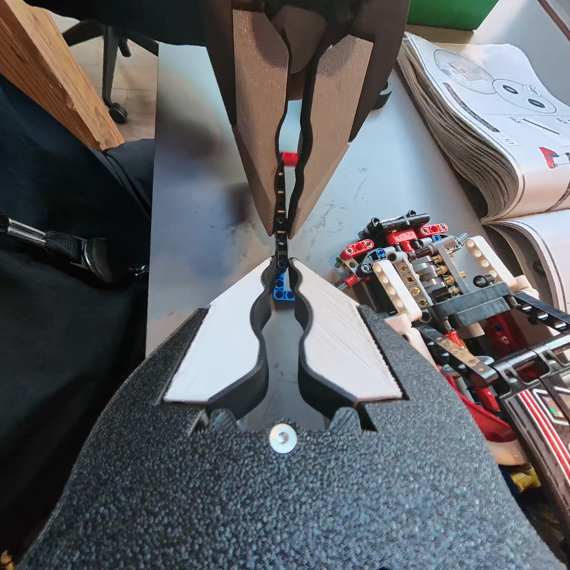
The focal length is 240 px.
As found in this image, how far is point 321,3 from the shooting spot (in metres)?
0.106

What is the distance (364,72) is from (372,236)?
93mm

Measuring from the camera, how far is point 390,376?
7.0cm

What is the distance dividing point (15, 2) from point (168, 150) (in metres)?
0.737

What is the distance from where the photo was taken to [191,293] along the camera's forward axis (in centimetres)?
16.7

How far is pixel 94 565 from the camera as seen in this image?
3.6 cm

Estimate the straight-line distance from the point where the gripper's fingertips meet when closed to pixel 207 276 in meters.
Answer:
0.059

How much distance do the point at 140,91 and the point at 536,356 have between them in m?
1.585

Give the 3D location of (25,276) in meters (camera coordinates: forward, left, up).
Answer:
(0.110, 0.119, 0.004)

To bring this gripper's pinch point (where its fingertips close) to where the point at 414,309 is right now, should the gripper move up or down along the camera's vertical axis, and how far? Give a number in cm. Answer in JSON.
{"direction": "down", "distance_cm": 2.7}

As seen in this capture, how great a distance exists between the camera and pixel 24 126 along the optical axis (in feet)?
0.429

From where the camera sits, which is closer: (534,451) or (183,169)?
(534,451)

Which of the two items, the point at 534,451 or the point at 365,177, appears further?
the point at 365,177

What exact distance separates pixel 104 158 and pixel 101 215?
0.212 meters

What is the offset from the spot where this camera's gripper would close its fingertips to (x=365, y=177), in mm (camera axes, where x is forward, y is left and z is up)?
(70, -76, 86)

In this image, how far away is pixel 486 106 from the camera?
24.4 cm

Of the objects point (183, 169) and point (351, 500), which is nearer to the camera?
point (351, 500)

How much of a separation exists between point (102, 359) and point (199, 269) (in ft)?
0.255

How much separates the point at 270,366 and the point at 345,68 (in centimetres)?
16.7

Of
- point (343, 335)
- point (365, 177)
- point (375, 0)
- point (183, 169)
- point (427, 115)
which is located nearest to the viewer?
point (343, 335)

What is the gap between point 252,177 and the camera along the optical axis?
0.135m

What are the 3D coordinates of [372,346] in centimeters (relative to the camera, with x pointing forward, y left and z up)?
(7.9, -2.9, -2.0)

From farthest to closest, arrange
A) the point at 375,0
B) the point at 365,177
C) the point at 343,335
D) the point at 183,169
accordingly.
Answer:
the point at 365,177 > the point at 183,169 > the point at 375,0 > the point at 343,335

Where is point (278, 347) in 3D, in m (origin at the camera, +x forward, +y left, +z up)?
(0.162, 0.005, -0.042)

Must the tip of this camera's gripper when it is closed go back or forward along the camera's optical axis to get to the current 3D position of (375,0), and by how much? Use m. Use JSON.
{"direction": "back", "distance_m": 0.049}

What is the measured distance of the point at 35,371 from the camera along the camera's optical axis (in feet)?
0.363

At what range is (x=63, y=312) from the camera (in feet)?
0.400
